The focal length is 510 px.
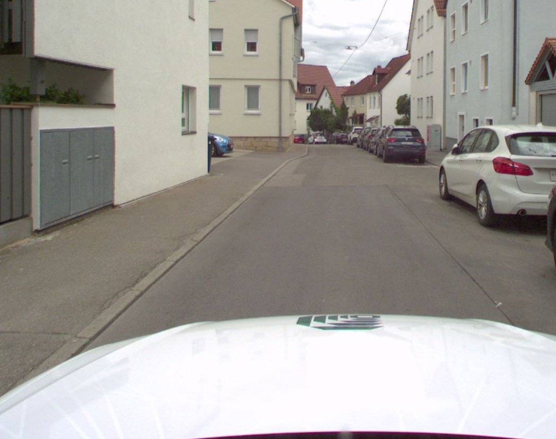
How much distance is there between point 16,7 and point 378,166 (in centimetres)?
1358

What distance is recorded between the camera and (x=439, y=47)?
27.7 m

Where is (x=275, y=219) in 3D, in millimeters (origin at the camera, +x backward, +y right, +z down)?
(-8416, -4, -22)

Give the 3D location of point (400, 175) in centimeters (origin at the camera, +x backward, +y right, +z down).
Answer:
(-1517, 373, -130)

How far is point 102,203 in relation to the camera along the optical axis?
8.51 metres

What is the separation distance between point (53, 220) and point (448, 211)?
614cm

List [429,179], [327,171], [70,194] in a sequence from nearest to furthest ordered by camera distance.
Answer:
[70,194], [429,179], [327,171]

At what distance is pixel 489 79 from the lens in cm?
1894

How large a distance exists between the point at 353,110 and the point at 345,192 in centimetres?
5540

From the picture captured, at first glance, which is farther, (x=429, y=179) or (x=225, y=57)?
(x=225, y=57)

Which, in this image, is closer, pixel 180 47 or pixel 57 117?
pixel 57 117

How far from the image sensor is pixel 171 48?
10934 millimetres

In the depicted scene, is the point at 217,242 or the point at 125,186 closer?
the point at 217,242

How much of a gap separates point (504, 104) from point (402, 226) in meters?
12.6

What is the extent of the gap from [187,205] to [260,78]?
713 inches

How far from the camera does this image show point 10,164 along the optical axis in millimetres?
6362

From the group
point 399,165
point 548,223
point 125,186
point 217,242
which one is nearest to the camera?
point 548,223

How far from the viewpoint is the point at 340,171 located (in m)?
16.5

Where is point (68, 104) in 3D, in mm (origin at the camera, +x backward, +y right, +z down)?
(-7229, -2853, -1584)

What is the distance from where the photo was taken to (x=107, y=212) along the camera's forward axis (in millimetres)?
8617

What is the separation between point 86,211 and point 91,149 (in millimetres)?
911

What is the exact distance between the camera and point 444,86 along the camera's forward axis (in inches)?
1064

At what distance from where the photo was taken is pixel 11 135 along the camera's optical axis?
633 cm
